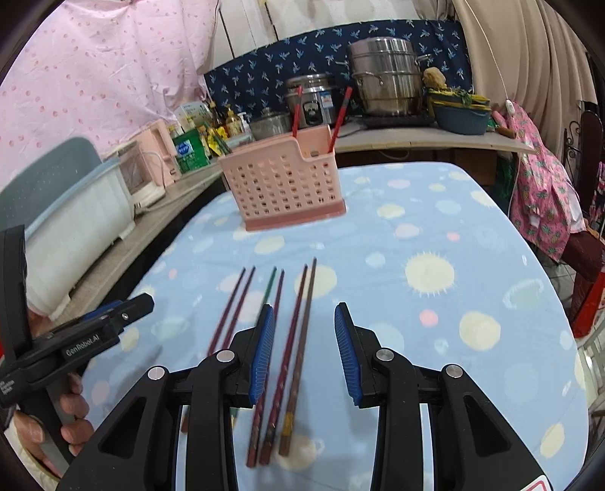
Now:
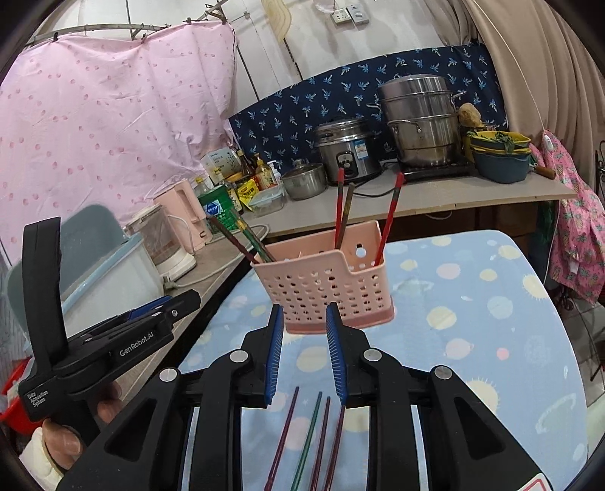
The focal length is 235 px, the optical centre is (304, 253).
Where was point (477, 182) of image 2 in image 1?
[435, 131]
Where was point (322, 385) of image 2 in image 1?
[277, 262]
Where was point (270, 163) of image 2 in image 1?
[240, 115]
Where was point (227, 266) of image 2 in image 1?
[194, 189]
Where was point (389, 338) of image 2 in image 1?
[341, 225]
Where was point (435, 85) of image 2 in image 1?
[401, 46]
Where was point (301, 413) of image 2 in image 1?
[256, 288]
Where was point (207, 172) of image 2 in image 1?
[179, 122]
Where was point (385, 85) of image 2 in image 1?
[353, 44]
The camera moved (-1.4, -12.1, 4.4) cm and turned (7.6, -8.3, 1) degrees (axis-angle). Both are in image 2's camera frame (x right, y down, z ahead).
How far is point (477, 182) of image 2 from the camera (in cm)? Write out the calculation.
In image 1: (435, 131)
Lens distortion: too large to triangulate
Depth: about 57.5 cm
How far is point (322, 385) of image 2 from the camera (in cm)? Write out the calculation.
In image 1: (277, 262)
Lens distortion: too large to triangulate
Depth: about 28.1 cm
